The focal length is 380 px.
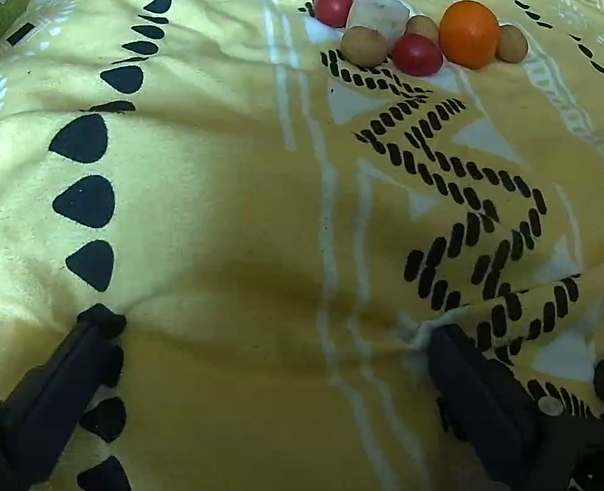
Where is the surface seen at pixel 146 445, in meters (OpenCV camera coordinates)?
(-0.034, 0.046, 0.074)

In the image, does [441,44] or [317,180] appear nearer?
[317,180]

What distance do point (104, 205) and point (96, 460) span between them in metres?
0.07

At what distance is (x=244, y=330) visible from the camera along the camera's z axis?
0.09 meters

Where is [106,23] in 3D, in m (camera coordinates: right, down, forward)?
(-0.104, -0.119, 0.160)

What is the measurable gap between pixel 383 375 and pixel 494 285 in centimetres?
4.7

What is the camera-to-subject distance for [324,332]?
0.309 feet

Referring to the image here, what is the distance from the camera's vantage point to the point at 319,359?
0.09 metres

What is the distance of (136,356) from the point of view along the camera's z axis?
0.08m

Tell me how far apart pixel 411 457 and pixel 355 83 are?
0.16 metres

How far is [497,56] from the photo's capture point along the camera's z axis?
0.638 ft

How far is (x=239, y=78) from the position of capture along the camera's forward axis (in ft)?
0.49

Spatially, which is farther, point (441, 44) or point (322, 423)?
point (441, 44)

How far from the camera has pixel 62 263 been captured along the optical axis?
0.09m

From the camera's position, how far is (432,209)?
0.12m

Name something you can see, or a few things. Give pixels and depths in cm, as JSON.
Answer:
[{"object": "bed", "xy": [209, 190], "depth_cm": 10.2}]

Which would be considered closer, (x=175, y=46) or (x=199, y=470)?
(x=199, y=470)

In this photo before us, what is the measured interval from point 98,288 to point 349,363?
0.07 m
